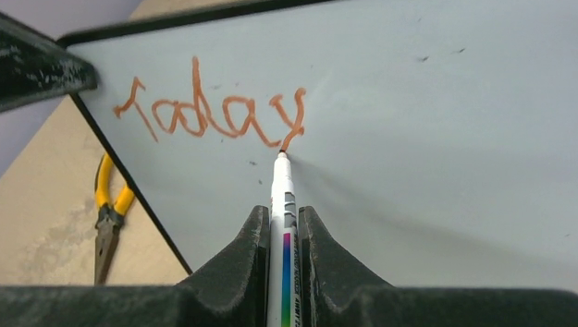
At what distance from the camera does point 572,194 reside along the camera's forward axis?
0.18 metres

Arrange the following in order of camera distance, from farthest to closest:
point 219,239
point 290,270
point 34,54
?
point 219,239 > point 34,54 > point 290,270

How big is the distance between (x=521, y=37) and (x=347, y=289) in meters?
0.11

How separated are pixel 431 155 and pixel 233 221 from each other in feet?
0.43

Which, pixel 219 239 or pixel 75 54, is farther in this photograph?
pixel 219 239

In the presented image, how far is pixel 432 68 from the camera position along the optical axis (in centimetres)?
15.5

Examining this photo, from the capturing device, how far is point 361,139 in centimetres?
18.6

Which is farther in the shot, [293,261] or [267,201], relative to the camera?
[267,201]

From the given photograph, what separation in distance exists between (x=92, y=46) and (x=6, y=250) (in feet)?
1.25

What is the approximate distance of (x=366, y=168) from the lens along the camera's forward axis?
0.20 meters

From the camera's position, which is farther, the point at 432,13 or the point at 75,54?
the point at 75,54

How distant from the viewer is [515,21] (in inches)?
5.40

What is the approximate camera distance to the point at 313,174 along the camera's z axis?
0.685 feet

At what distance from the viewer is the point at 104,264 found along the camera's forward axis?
1.269 feet

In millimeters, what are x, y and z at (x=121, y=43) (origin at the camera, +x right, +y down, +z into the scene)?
(-77, -55, 185)

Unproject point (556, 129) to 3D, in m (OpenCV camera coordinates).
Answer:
(0.107, -0.014, 0.160)

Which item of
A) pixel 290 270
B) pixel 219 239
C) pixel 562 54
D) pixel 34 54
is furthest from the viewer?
pixel 219 239

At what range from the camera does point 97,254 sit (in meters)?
0.39

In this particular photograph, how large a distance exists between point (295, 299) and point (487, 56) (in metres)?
0.11

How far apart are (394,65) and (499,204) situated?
9.0 centimetres

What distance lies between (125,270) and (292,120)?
280 millimetres

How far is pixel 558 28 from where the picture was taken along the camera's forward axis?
0.445 feet

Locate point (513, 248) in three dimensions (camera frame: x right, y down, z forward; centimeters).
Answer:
(11.8, 4.5, 20.8)
